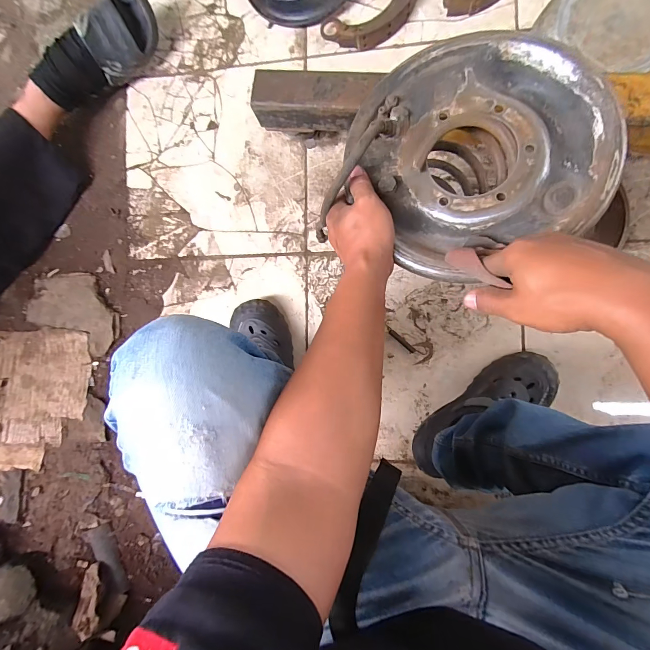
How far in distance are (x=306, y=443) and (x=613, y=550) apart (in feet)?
0.94

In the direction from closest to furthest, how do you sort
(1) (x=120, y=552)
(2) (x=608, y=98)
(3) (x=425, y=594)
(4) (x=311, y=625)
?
(4) (x=311, y=625) → (3) (x=425, y=594) → (2) (x=608, y=98) → (1) (x=120, y=552)

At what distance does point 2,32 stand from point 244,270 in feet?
2.59

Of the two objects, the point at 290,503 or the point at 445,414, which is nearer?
the point at 290,503

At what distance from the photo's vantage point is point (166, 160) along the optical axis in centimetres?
74.3

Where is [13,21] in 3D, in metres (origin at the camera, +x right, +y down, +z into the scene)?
(-0.704, -0.685, 0.788)

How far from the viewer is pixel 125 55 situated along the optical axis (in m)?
0.69

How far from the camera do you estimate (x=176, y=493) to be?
9.36 inches

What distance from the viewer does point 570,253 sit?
22.3 cm

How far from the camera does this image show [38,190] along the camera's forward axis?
0.73 m

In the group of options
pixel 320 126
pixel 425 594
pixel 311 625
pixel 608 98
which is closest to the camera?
pixel 311 625

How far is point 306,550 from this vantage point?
20.1 cm

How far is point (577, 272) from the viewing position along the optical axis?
0.22 metres

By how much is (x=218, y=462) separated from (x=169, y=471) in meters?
0.03

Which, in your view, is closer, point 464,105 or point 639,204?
point 464,105

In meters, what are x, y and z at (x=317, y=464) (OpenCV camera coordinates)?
(-0.005, 0.094, 0.234)

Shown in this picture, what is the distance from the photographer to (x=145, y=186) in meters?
0.75

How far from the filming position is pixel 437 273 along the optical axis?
0.36 metres

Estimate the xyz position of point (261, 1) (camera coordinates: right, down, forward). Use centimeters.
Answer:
(-12.8, -65.0, 70.1)

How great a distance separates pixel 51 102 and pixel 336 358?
82.9cm

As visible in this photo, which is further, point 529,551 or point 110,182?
point 110,182

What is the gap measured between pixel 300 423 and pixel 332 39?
763 mm

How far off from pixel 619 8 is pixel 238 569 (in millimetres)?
817
